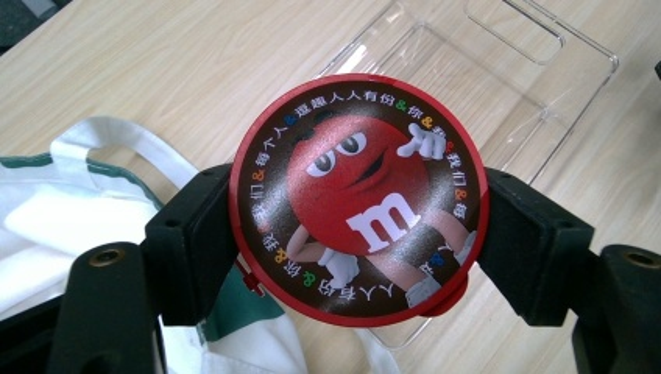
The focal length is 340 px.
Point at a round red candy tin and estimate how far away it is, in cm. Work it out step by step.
Position in the image: (359, 200)
Opposite edges: (229, 201), (487, 201)
Apparent size = 487 - 229 = 258 px
True size ≈ 5.8 cm
Depth = focal length · true size / apparent size = 340 · 5.8 / 258 = 7.6 cm
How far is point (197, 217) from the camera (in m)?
0.069
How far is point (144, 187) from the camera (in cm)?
21.6
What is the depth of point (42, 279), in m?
0.256
